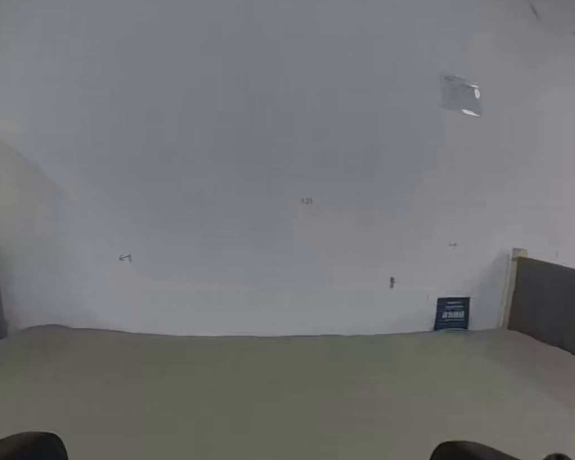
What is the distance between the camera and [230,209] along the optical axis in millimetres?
1049

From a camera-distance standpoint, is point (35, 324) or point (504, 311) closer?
point (35, 324)

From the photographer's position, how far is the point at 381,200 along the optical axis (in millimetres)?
1125

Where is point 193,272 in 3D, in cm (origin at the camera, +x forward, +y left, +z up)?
(103.7, 31.9, -13.8)

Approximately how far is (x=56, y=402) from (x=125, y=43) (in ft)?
3.882

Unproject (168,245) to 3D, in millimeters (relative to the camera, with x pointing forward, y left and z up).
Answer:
(1023, 400, -45)

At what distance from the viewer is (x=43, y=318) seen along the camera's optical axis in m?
0.955

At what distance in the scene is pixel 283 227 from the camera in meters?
1.076

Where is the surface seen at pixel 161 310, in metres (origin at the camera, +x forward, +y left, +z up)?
(1.024, 0.439, -0.274)

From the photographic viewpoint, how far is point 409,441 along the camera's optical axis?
471mm

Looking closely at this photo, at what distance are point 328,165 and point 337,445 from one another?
866 millimetres

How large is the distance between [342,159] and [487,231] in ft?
2.304

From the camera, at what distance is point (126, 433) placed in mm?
439

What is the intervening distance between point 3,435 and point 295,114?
1194 millimetres

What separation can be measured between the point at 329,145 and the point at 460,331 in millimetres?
867

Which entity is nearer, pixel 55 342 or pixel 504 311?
pixel 55 342

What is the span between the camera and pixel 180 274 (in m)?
1.031

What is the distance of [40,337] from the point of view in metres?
0.818

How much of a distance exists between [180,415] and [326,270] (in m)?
0.709

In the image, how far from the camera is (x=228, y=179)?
104.4 centimetres
